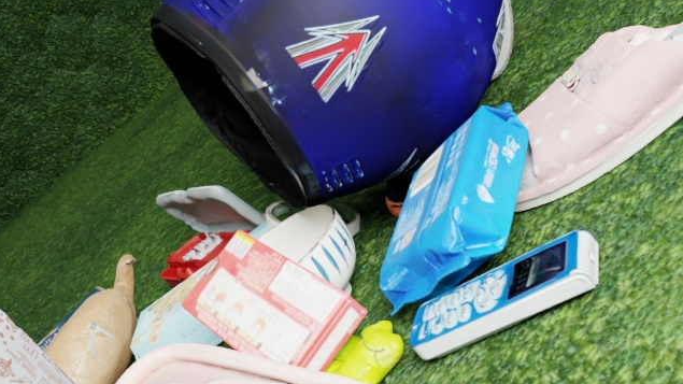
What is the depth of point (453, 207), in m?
0.658
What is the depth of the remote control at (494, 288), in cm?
60.9
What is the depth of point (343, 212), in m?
0.894
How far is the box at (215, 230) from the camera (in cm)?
105.8
